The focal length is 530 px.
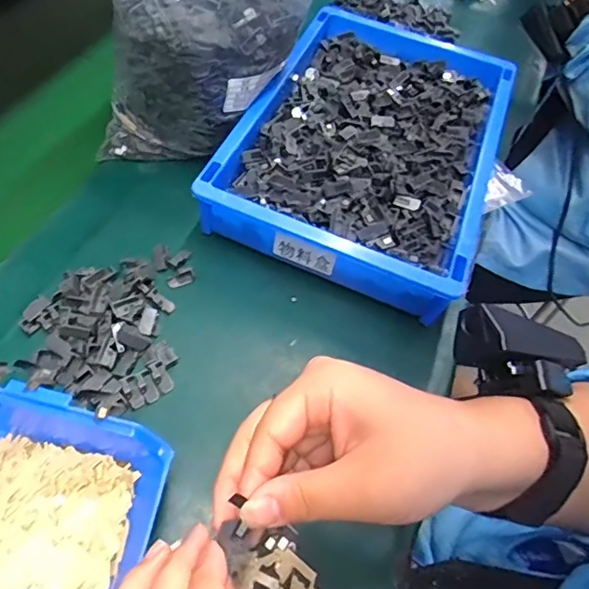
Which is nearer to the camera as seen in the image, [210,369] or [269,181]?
[210,369]

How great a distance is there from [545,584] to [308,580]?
0.549 ft

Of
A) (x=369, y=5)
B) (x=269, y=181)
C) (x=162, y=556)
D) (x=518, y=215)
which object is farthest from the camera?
(x=518, y=215)

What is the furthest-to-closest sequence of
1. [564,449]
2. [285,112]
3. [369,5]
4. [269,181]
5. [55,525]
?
1. [369,5]
2. [285,112]
3. [269,181]
4. [55,525]
5. [564,449]

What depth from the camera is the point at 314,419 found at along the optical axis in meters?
0.25

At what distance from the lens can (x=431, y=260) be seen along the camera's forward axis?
421mm

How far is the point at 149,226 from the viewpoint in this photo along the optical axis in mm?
459

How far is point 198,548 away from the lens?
0.23 metres

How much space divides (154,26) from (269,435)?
11.81 inches

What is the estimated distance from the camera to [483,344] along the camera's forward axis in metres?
0.28

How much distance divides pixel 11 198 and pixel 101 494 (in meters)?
0.29

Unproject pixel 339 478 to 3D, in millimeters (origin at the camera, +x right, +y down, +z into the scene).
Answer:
(18, 75, 231)

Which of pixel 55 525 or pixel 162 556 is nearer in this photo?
pixel 162 556

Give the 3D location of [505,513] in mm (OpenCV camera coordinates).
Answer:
(103, 106, 285)

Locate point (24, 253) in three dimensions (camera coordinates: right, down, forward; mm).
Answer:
(-229, -34, 430)

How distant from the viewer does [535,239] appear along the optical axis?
0.77 meters

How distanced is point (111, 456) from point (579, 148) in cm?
64.0

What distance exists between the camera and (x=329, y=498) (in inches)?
9.06

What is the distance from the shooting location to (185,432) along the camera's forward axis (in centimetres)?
37.0

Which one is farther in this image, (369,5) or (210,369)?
(369,5)

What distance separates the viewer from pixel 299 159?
1.482ft

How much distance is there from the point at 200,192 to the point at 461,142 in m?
0.26

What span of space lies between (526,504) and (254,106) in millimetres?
339
